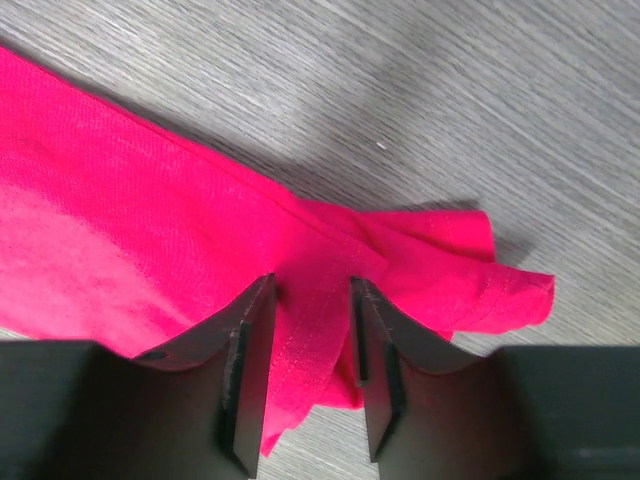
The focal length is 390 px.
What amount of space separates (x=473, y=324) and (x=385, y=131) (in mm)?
84

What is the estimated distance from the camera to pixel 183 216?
5.87 inches

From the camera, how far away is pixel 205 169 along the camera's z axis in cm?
14.7

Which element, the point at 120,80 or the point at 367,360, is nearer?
the point at 367,360

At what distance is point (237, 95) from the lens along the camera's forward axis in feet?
0.50

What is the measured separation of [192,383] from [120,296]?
124mm

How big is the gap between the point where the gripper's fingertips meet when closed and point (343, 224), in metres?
0.03

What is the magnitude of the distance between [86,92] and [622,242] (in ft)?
0.75

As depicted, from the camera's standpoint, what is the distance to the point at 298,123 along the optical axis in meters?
0.15

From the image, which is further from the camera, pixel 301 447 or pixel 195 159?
pixel 301 447

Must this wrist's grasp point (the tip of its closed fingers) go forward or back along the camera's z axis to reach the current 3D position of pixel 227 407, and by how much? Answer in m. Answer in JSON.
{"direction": "back", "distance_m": 0.074}

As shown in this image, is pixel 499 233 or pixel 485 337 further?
pixel 485 337

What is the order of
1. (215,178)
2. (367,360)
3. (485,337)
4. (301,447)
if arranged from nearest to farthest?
(367,360) < (215,178) < (485,337) < (301,447)

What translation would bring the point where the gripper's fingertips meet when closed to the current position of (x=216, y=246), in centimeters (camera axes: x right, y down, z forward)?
(-3.8, -1.5, 0.3)

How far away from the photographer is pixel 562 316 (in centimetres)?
17.7

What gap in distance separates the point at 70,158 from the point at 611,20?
0.20 meters

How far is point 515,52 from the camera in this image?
0.455 ft

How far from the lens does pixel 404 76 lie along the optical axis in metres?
0.14

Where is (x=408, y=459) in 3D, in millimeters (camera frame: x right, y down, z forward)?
(16, 40, 71)

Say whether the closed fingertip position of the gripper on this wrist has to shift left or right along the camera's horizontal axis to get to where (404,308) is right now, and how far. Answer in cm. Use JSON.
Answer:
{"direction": "right", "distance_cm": 3.6}

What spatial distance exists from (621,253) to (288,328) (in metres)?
0.14

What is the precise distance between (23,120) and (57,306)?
7.7cm

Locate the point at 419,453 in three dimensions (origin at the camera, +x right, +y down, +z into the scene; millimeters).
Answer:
(16, 35, 64)

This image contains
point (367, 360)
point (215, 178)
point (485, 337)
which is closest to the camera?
point (367, 360)

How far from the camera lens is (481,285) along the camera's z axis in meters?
0.15

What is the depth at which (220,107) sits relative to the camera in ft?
0.51

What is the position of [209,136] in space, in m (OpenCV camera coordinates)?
(-0.046, -0.042, 0.161)
